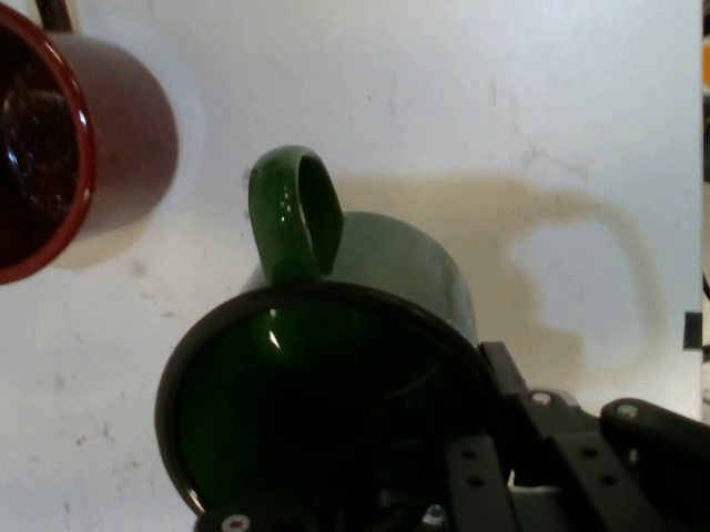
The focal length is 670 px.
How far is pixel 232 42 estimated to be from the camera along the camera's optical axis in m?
0.296

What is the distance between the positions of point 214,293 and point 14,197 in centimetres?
10.1

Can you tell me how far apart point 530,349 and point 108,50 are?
0.737ft

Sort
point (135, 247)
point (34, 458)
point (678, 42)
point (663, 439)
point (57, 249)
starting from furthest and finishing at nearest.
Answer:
point (34, 458), point (135, 247), point (678, 42), point (57, 249), point (663, 439)

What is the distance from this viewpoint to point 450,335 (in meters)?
0.146

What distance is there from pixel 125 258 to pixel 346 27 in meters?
0.150

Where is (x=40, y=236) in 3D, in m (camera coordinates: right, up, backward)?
(-0.143, 0.013, -0.308)

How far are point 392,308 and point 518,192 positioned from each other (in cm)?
16.9

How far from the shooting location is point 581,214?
29.2 cm

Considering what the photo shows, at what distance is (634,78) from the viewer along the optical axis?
0.278 meters

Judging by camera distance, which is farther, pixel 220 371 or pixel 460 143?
pixel 460 143

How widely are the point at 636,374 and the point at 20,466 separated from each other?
31.4cm

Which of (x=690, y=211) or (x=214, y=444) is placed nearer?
(x=214, y=444)

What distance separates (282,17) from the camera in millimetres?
291

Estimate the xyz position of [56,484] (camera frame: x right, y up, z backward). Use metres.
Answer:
(-0.159, -0.117, -0.359)

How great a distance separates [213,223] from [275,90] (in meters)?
0.068

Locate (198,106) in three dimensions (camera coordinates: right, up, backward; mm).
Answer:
(-71, 72, -304)

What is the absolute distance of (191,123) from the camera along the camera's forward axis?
0.306 m

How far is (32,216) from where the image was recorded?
315mm

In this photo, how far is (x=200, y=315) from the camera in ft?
1.071

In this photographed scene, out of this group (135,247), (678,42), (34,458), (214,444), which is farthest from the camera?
(34,458)

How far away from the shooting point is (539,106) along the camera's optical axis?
285 millimetres
